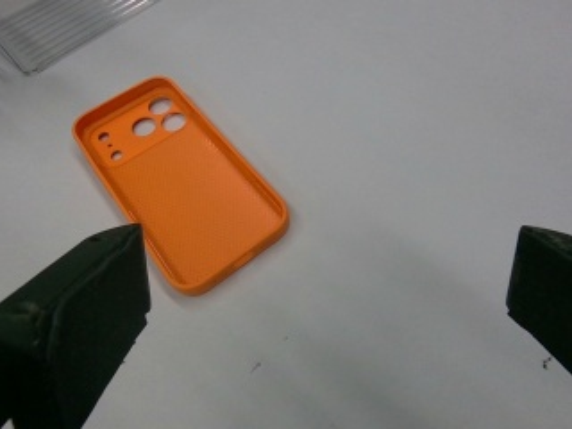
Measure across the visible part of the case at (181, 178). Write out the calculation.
Physical size ≈ 7.5 cm
Endpoints: (126, 216), (231, 145)
Apparent size = √((231 - 126)² + (216 - 145)²) = 127 px
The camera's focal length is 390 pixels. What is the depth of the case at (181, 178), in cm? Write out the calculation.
Distance from the camera = focal length × physical size / apparent size = 390 × 7.5 / 127 = 23.0 cm
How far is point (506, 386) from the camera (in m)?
0.170
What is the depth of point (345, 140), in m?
0.248
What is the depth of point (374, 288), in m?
0.197
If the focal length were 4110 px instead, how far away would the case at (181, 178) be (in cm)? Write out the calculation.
Distance from the camera = focal length × physical size / apparent size = 4110 × 7.5 / 127 = 242.7 cm
